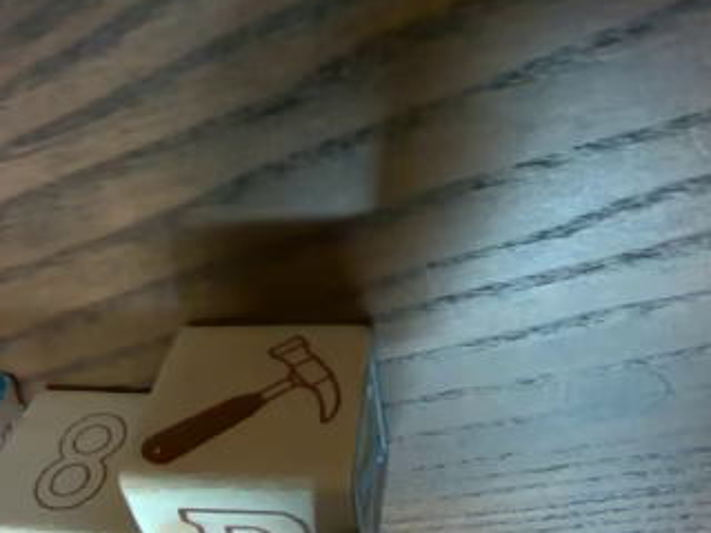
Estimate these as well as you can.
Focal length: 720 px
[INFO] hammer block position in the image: x=263, y=454
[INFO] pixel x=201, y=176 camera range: 3.8 inches
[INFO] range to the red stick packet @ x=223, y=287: Not in view
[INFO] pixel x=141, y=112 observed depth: 3.6 inches
